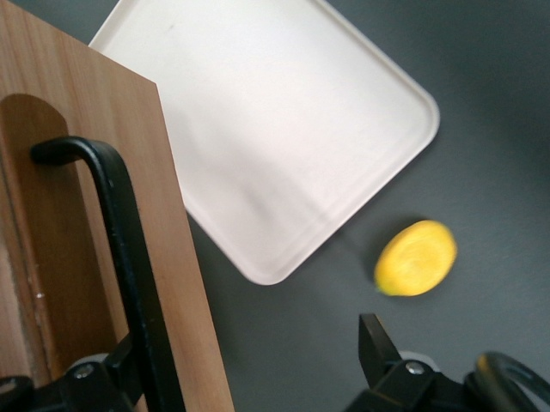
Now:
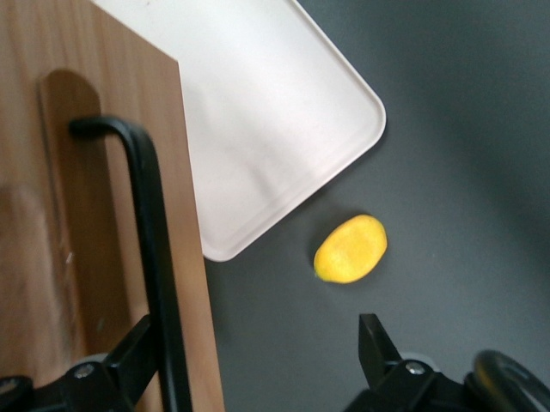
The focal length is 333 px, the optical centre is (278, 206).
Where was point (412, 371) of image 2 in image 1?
on the gripper
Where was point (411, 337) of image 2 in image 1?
[492, 351]
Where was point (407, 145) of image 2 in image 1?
[463, 141]
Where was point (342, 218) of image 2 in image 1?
[401, 225]
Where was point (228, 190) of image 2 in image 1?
[271, 209]
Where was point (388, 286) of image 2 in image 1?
[459, 295]
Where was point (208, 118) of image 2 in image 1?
[243, 135]
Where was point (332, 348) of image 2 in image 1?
hidden
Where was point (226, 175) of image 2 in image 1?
[268, 193]
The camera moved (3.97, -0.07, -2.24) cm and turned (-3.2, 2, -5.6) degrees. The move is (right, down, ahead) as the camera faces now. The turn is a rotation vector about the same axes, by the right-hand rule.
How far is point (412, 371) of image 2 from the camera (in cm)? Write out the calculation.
Same point in image 1: it moves with the camera, so can't triangulate
Depth by eye ≈ 9.3 cm
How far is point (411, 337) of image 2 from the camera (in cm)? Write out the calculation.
Same point in image 1: (492, 351)
Lens distortion: small
Corrected for the turn = (492, 351) rotated by (3.2, -2, 5.6) degrees = (458, 345)
Parallax in x = 458 − 411 = 47 px
Pixels from centre = 458 − 278 = 180 px
Depth = (focal length × move right − pixels from centre × move ahead) ÷ parallax = (333 × 3.97 − 180 × (-2.24)) ÷ 47 = (1322.01 − (-403.2)) ÷ 47 = 1725.21 ÷ 47 = 36.7 cm
